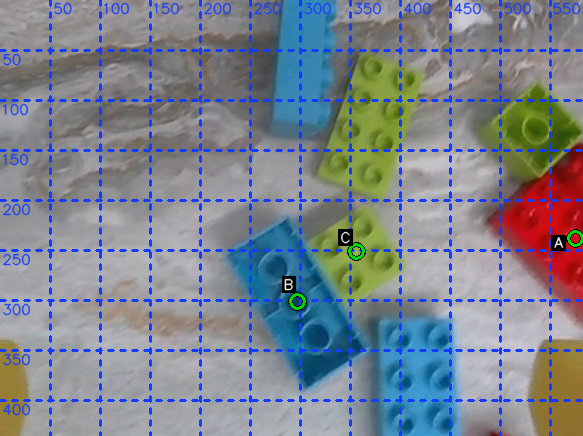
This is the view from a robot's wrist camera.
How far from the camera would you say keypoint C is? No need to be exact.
26 centimeters.

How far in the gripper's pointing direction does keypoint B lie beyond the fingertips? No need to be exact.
13 centimeters.

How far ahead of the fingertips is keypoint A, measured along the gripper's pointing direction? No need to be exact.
16 centimeters.

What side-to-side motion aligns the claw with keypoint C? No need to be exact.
3 centimeters to the right.

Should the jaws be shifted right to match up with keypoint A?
Yes.

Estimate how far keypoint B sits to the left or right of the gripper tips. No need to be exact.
1 centimeter to the right.

